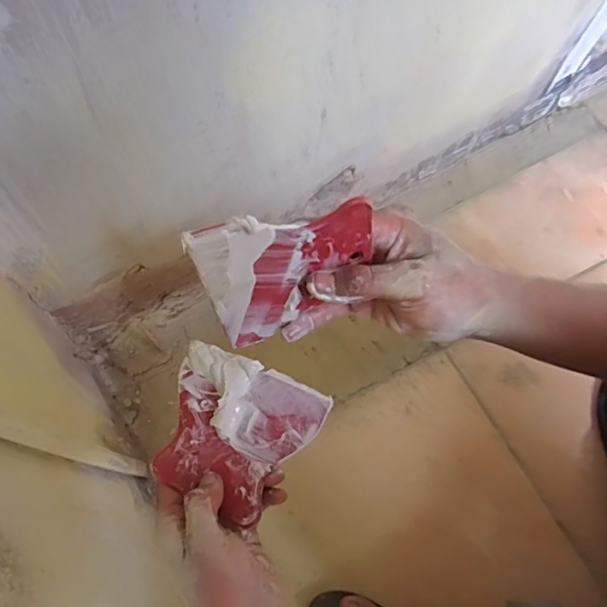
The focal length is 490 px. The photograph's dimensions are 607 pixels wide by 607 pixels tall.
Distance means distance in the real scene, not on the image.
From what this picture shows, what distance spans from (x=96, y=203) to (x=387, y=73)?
0.291 m

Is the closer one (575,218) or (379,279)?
(379,279)

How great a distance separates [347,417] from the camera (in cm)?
64.1

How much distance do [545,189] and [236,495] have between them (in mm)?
665

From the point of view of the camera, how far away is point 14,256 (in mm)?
391

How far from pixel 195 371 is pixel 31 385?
0.416 feet

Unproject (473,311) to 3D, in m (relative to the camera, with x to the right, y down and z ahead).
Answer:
(0.106, 0.007, 0.330)

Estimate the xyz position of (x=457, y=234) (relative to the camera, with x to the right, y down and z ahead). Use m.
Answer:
(0.211, -0.092, 0.735)

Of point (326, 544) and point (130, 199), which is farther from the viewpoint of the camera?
point (326, 544)

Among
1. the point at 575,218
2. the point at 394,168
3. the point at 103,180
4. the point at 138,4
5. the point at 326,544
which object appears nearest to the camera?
the point at 138,4

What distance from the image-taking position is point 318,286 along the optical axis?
12.65 inches

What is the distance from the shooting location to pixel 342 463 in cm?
63.0

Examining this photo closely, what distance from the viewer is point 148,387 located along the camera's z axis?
2.074ft

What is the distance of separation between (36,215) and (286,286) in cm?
20.6

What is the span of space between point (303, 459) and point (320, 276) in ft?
1.214

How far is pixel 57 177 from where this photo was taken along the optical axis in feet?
1.149

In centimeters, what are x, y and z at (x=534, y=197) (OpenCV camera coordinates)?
(32.9, -14.9, 77.9)

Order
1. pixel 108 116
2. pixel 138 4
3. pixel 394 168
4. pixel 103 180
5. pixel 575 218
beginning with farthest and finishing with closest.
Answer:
pixel 575 218
pixel 394 168
pixel 103 180
pixel 108 116
pixel 138 4

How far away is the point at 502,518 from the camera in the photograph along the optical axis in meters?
0.626

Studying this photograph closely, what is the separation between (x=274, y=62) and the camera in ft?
1.271

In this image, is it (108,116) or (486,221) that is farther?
(486,221)

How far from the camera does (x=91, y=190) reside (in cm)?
37.8

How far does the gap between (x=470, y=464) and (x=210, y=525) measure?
0.435 meters
